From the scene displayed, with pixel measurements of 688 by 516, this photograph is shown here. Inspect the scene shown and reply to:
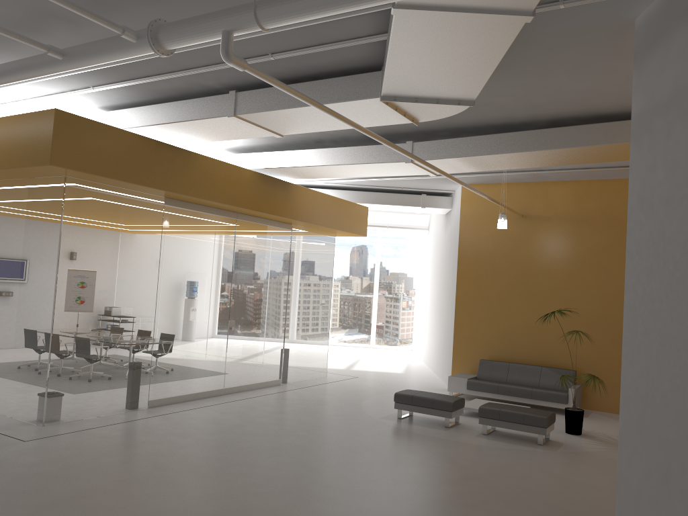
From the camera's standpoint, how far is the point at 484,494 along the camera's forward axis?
618 cm

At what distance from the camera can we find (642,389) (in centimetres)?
460

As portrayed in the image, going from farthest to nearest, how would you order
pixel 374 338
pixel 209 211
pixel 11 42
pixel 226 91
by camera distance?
pixel 374 338, pixel 209 211, pixel 226 91, pixel 11 42

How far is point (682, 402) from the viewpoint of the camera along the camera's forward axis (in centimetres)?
404

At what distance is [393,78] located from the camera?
5.81 metres

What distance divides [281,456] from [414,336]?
13.9m

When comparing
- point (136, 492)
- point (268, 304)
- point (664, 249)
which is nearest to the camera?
point (664, 249)

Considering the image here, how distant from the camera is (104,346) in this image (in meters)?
8.48

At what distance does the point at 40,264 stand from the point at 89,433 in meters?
2.33

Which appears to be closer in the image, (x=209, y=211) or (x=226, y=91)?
(x=226, y=91)

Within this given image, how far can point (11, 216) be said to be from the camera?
8441 millimetres

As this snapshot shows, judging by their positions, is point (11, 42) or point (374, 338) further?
point (374, 338)

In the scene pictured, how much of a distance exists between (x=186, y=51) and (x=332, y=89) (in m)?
1.64

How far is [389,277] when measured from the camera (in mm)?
21178

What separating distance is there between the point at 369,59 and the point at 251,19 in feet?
7.12

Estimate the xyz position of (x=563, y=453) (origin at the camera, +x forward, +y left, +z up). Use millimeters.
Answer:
(8073, -2972, -2645)

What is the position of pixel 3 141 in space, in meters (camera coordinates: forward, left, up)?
(7.73, 4.43, 1.51)

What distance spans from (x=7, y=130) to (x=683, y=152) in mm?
7665

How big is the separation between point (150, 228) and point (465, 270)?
6.87 metres

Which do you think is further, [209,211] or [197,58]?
[209,211]

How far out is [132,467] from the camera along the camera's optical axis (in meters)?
6.32

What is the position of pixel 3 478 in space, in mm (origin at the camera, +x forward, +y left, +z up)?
(5726, 3277, -2121)

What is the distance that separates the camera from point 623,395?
490cm
